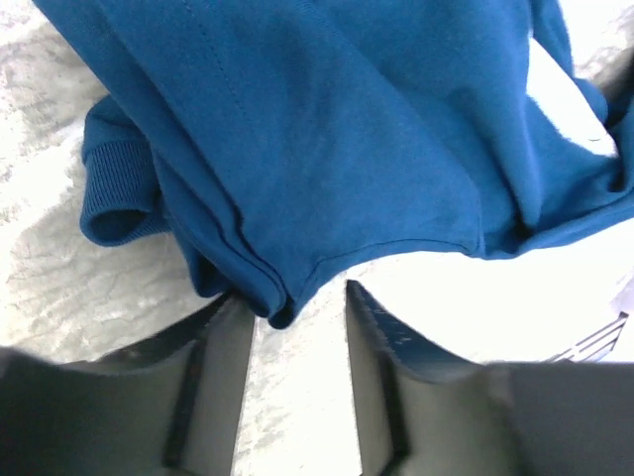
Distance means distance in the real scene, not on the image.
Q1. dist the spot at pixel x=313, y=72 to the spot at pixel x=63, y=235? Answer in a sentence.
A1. A string stretched from the spot at pixel x=313, y=72 to the spot at pixel x=63, y=235 would measure 101 millimeters.

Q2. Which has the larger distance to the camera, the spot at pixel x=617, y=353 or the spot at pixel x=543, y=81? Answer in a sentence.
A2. Between the spot at pixel x=617, y=353 and the spot at pixel x=543, y=81, the greater distance from the camera belongs to the spot at pixel x=617, y=353.

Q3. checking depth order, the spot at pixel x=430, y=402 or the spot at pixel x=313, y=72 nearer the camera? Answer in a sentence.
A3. Comparing the spot at pixel x=430, y=402 with the spot at pixel x=313, y=72, the nearer to the camera is the spot at pixel x=430, y=402.

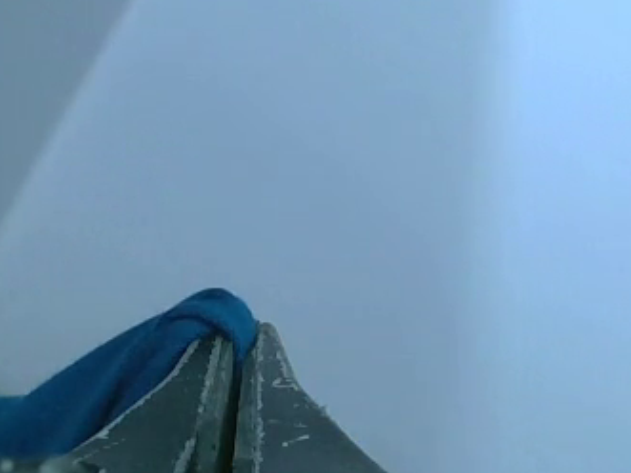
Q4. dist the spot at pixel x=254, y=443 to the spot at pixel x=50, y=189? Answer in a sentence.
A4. A string stretched from the spot at pixel x=254, y=443 to the spot at pixel x=50, y=189 would measure 897 millimeters.

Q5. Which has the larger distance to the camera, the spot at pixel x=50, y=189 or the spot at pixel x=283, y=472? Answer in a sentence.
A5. Between the spot at pixel x=50, y=189 and the spot at pixel x=283, y=472, the greater distance from the camera belongs to the spot at pixel x=50, y=189.

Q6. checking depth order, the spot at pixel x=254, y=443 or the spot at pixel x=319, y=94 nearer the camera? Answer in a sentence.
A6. Comparing the spot at pixel x=254, y=443 with the spot at pixel x=319, y=94, the nearer to the camera is the spot at pixel x=254, y=443.

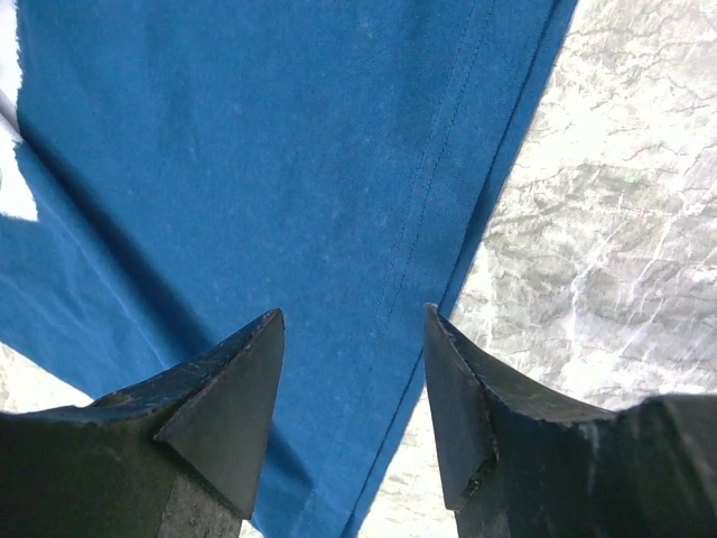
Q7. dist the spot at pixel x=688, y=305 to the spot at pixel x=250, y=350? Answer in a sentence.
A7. A string stretched from the spot at pixel x=688, y=305 to the spot at pixel x=250, y=350 would measure 152 millimeters.

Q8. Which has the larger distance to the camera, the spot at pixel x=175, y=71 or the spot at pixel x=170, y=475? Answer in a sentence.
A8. Between the spot at pixel x=175, y=71 and the spot at pixel x=170, y=475, the greater distance from the camera belongs to the spot at pixel x=175, y=71.

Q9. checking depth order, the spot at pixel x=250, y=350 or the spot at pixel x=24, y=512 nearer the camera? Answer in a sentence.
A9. Comparing the spot at pixel x=250, y=350 with the spot at pixel x=24, y=512, the nearer to the camera is the spot at pixel x=24, y=512.

